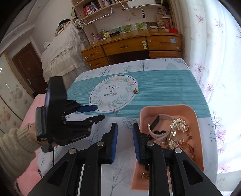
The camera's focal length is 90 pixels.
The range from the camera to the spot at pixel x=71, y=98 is 16 in.
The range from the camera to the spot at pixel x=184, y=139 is 7 in.
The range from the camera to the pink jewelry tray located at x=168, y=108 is 8 in.
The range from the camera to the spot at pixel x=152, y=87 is 12 in.
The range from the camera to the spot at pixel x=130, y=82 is 14 in.
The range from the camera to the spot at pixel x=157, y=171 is 2 in.
